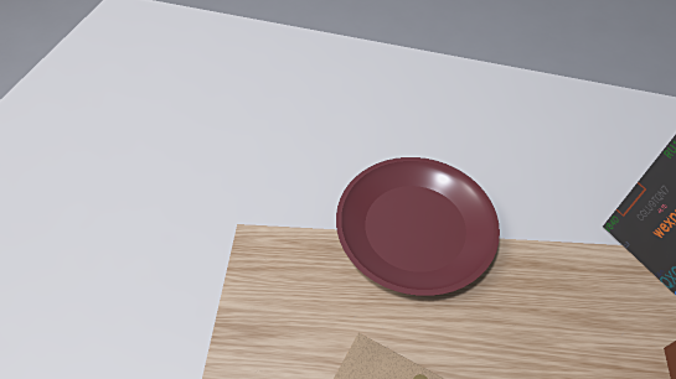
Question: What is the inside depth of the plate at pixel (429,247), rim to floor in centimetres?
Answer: approx. 1.1 cm

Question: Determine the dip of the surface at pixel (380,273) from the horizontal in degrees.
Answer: approx. 28°

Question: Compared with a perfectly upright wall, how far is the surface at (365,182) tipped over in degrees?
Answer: approx. 60°

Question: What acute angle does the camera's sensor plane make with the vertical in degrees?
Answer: approx. 54°

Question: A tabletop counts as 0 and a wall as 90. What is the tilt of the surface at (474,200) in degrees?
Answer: approx. 30°

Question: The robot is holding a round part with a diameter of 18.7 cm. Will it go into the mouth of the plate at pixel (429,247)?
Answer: no

